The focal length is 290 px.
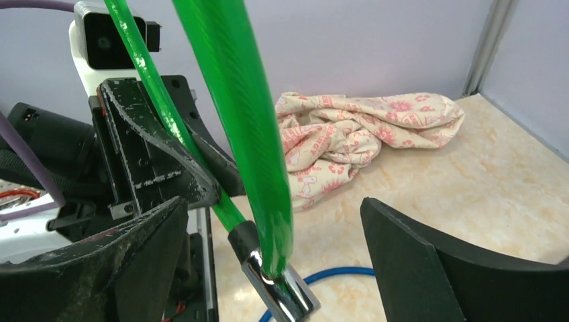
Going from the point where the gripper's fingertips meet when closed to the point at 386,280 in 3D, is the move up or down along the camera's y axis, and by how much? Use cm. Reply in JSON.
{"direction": "down", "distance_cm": 2.7}

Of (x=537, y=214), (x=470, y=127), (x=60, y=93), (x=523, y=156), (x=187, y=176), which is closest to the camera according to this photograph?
(x=187, y=176)

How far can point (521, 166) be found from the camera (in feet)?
1.863

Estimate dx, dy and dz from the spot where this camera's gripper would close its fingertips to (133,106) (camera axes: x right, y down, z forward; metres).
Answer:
(-0.097, -0.058, 0.043)

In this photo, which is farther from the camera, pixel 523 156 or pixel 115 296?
pixel 523 156

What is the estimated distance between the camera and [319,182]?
1.807 feet

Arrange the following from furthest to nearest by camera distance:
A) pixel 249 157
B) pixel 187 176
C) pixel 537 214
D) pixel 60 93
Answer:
pixel 60 93
pixel 537 214
pixel 187 176
pixel 249 157

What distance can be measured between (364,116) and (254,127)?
56.8 cm

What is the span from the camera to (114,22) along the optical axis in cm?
18.9

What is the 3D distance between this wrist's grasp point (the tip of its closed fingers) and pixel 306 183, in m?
0.403

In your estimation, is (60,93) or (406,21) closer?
(60,93)

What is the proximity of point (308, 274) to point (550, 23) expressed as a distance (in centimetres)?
65.2

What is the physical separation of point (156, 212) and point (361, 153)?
50.3 cm

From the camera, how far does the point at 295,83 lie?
639 mm

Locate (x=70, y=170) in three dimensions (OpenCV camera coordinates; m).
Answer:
(-0.185, 0.006, 0.247)

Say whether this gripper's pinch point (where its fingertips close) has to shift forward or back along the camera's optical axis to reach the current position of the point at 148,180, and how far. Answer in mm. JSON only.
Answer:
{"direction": "forward", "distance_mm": 45}

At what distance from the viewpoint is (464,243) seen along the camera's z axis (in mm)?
90

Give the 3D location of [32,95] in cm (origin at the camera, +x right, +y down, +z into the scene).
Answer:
(-45.9, -12.3, 52.2)

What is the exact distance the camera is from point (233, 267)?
525 millimetres

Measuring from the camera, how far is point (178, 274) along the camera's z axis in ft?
1.399

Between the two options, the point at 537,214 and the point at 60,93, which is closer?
the point at 537,214

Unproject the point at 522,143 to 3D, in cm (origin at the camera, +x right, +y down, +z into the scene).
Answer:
(49.8, -4.0, 60.1)

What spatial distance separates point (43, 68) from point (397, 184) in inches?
26.85

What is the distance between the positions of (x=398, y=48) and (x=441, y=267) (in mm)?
663

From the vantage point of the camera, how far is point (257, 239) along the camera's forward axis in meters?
0.154

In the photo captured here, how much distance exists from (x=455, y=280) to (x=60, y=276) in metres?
0.091

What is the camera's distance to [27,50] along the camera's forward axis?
18.59 inches
